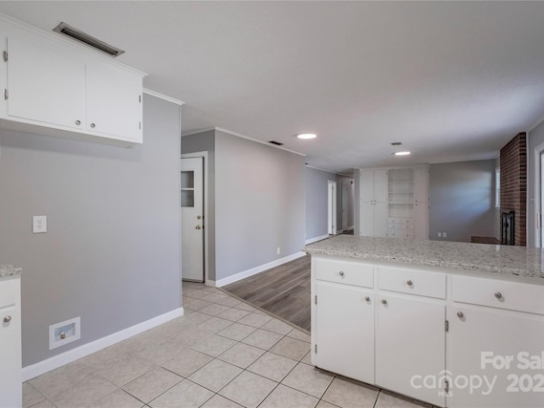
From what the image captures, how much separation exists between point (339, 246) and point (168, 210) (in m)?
1.85

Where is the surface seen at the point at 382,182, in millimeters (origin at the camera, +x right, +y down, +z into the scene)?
(3462, -687, 8526)

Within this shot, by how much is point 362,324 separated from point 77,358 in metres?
2.24

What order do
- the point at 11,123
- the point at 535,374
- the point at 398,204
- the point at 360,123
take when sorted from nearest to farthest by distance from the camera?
the point at 535,374 < the point at 11,123 < the point at 360,123 < the point at 398,204

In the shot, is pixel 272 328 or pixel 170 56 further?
pixel 272 328

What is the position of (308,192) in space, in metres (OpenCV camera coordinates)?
(1.04, -0.33, 7.82)

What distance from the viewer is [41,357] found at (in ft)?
6.65

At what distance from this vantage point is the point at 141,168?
2681 mm

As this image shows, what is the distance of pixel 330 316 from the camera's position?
197cm

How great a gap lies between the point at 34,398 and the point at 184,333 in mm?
1119

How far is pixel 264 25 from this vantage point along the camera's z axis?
167 centimetres

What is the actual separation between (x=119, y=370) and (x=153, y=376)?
0.98 ft

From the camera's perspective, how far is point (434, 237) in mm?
7797

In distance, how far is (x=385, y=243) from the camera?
7.29ft

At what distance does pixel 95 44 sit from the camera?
192 cm

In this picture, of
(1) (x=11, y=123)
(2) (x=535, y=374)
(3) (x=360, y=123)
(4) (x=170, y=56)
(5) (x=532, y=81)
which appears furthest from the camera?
(3) (x=360, y=123)

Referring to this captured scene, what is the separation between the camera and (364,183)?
8795 mm

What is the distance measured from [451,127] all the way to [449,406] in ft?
12.0

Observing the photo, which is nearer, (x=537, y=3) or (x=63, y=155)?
(x=537, y=3)

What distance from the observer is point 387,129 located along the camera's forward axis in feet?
13.3

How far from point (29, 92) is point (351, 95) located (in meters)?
2.57

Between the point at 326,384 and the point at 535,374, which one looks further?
the point at 326,384

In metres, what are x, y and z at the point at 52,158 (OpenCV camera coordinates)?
(-1.66, -0.35, 2.08)
